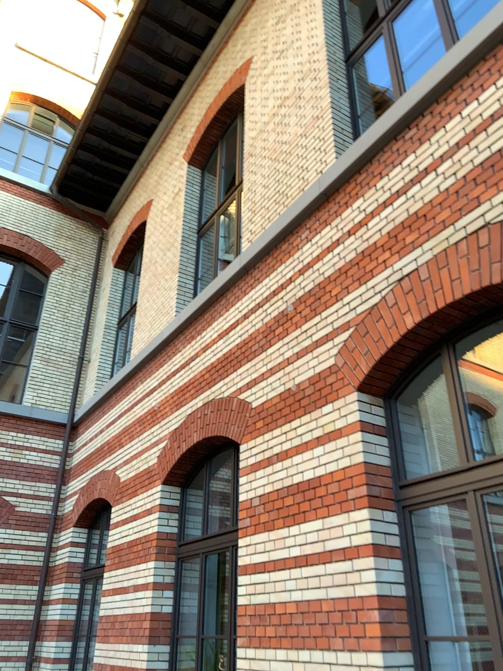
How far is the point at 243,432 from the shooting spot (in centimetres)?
496

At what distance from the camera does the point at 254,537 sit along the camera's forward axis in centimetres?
445

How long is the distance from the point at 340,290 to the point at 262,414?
130 centimetres

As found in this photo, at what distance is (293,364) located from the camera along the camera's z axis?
466 centimetres

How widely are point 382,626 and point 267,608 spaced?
3.70 feet

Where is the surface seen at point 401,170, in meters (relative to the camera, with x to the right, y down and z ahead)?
(1.11, -1.17, 4.09)

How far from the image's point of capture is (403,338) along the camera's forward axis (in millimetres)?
3604

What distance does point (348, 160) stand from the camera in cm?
456

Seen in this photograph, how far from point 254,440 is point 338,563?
146 cm

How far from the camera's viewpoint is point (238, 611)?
4387 mm

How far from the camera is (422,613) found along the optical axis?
339cm

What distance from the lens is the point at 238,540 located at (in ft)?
15.1

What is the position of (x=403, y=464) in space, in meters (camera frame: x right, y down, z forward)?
(1.05, 0.93, 3.80)

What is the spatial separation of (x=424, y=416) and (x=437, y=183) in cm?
166

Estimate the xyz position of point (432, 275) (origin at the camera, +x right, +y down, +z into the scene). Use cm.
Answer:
(117, -34, 358)

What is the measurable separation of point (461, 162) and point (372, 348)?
1.35 meters

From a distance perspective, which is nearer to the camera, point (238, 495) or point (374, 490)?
point (374, 490)

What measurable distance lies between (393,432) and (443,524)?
0.64 m

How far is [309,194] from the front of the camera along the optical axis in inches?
193
